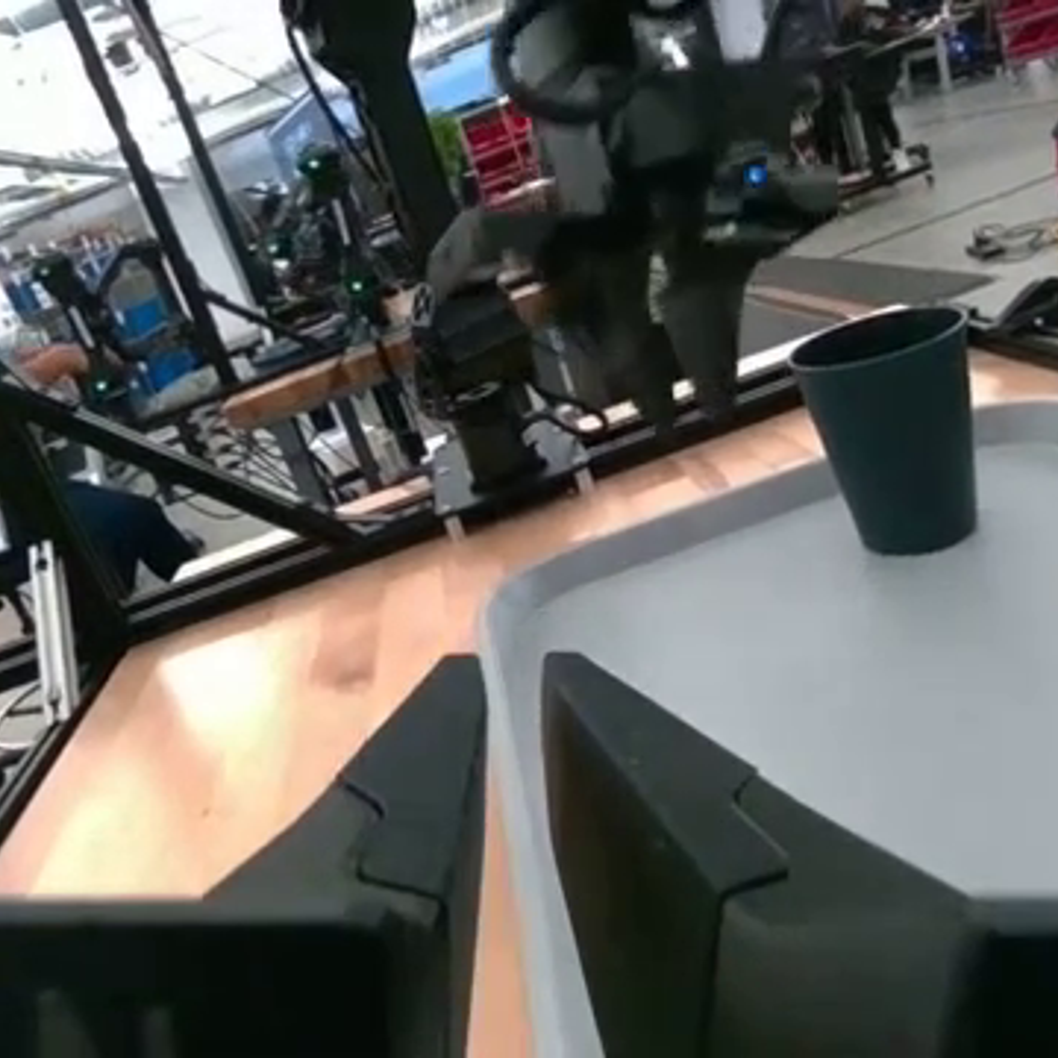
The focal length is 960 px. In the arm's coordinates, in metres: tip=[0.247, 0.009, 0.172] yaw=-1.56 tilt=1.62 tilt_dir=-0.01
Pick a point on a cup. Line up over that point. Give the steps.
Cup: at (880, 368)
Spot straight below the gripper: below the picture
Gap right in the picture ≈ 0.183 m
Gap up in the picture ≈ 0.361 m
Picture right, in the arm's axes = (cos(yaw), sin(yaw)) = (cos(-1.56), sin(-1.56)) = (0.011, -1.000)
Picture up, in the arm's axes = (-sin(yaw), cos(yaw)) = (1.000, 0.011)
Move = gap right × picture right + gap up × picture up = 0.183 × (0.011, -1.000) + 0.361 × (1.000, 0.011) = (0.363, -0.179) m
New position = tip + move = (0.247, 0.009) + (0.363, -0.179) = (0.610, -0.170) m
Length of the move = √(0.363² + (-0.179)²) = 0.405 m
Lined up already (within 0.02 m)? 0.405 ≥ 0.02, so no
